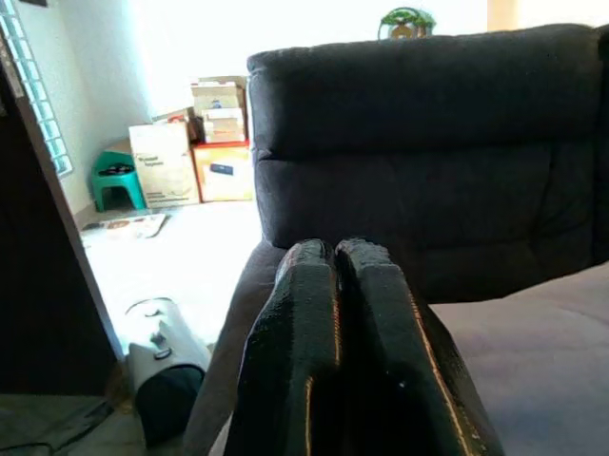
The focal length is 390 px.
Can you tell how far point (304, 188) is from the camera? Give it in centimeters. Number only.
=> 77.2
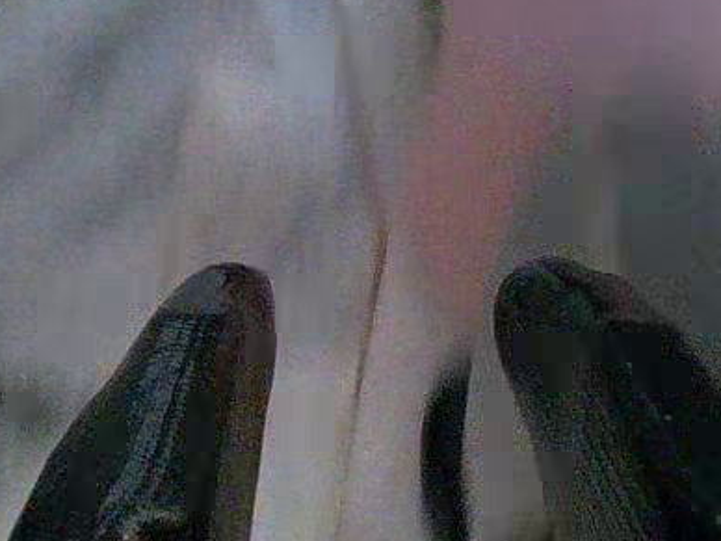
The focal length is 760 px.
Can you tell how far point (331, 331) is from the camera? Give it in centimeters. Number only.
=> 56.2
